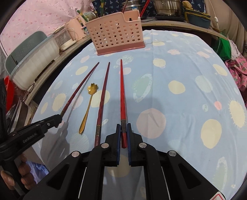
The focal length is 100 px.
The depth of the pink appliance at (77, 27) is 564 millimetres.
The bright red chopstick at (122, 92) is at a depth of 176 millimetres.
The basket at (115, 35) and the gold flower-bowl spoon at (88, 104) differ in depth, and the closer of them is the gold flower-bowl spoon.
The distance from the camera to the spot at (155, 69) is 200 millimetres.
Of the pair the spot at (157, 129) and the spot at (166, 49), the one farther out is the spot at (166, 49).
